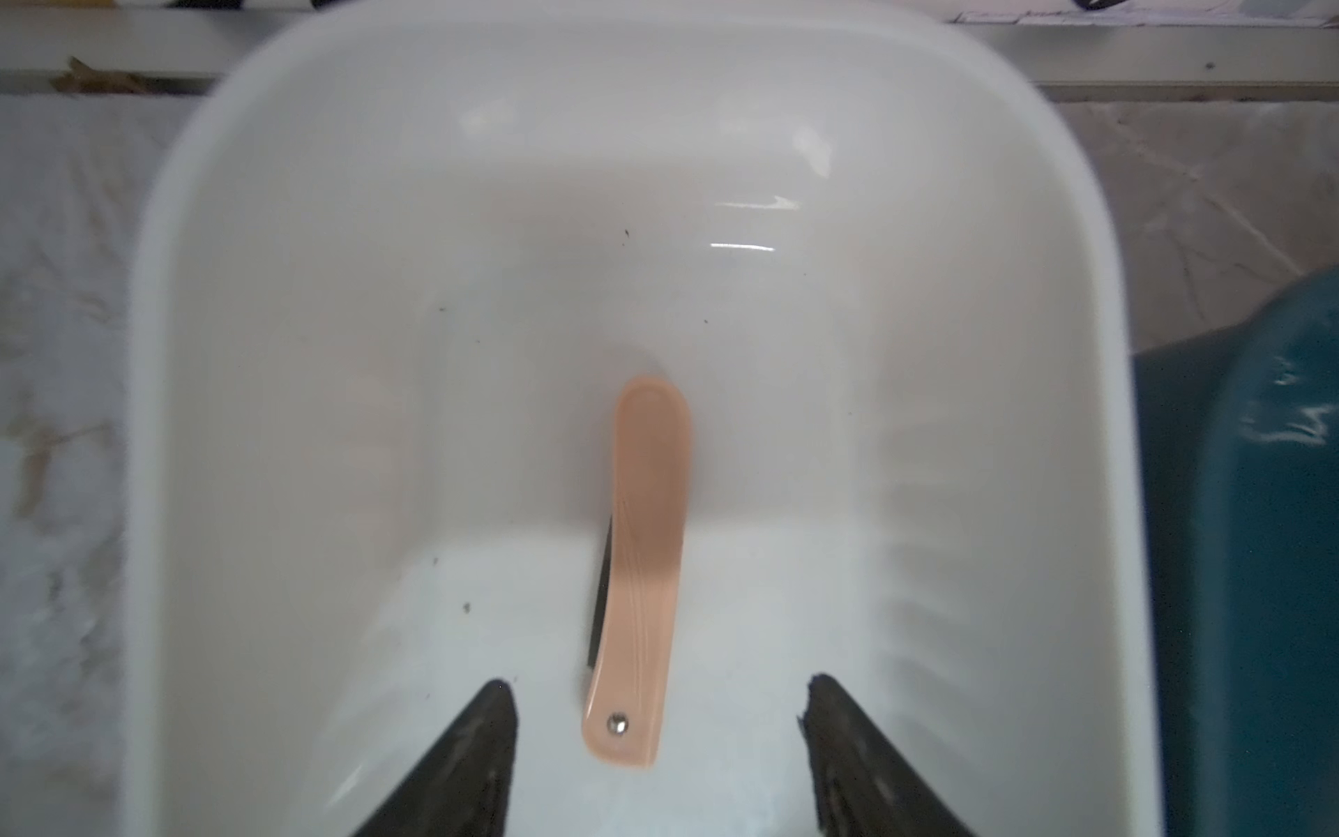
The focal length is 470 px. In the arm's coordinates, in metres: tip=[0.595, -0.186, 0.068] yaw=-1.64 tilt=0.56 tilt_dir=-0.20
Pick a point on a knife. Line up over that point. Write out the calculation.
Knife: at (641, 564)
Where the gripper would land: (652, 648)
Gap right in the picture ≈ -0.002 m
Gap up in the picture ≈ 0.020 m
Picture right, in the arm's axes = (cos(yaw), sin(yaw)) = (cos(-1.64), sin(-1.64)) = (-0.069, -0.998)
Picture up, in the arm's axes = (-sin(yaw), cos(yaw)) = (0.998, -0.069)
Move = gap right × picture right + gap up × picture up = -0.002 × (-0.069, -0.998) + 0.020 × (0.998, -0.069) = (0.020, 0.001) m
New position = tip + move = (0.595, -0.186) + (0.020, 0.001) = (0.615, -0.185) m
Distance to move = √(0.020² + 0.001²) = 0.02002 m
Already lined up (within 0.02 m)? 0.02002 ≥ 0.02, so no
